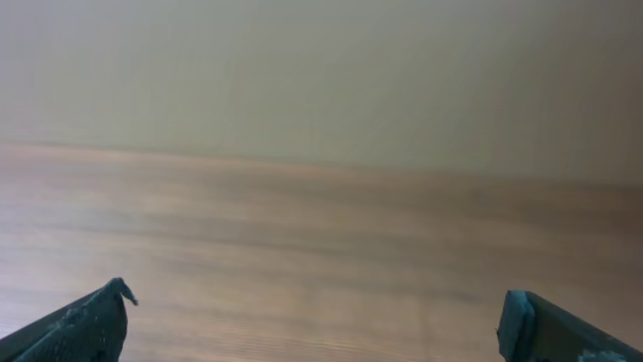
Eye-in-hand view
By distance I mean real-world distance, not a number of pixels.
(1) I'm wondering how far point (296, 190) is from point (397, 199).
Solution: 14.2 centimeters
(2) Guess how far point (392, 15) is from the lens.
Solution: 54.4 centimeters
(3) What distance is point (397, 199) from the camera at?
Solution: 55.0 centimeters
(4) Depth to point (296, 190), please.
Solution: 56.0 centimeters
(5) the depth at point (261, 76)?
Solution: 59.6 centimeters
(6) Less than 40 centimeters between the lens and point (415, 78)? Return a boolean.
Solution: False
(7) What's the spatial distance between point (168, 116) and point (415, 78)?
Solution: 39.5 centimeters
